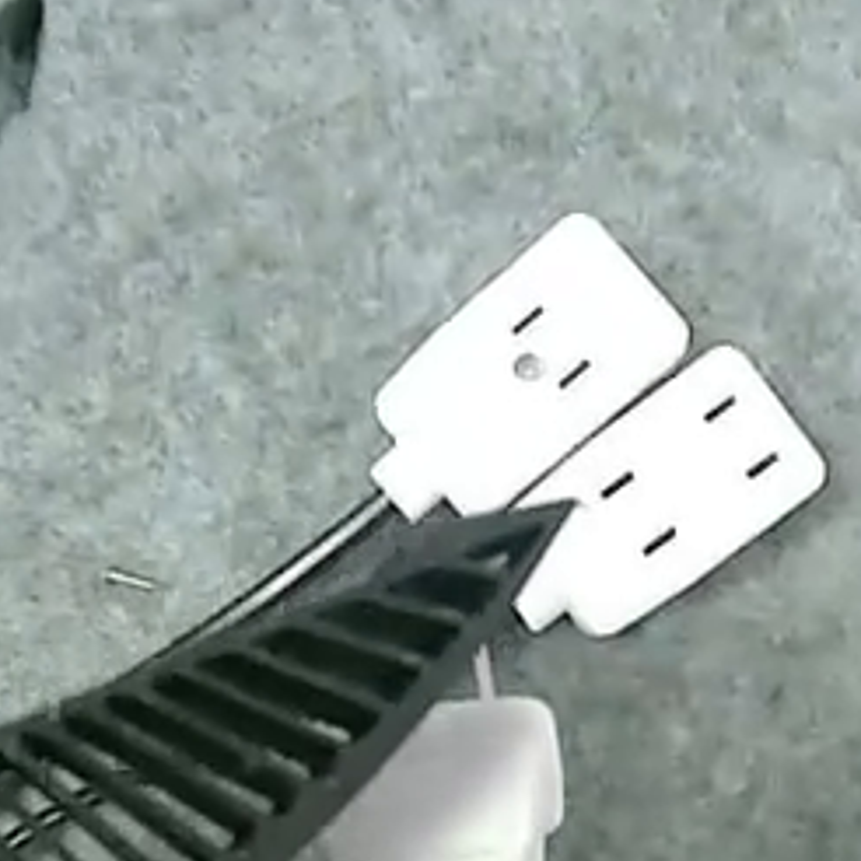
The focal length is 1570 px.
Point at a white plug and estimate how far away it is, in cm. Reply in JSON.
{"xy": [705, 463], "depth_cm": 27.2}
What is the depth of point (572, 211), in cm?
29.1
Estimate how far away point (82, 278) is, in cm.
28.4
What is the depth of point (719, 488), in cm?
27.2
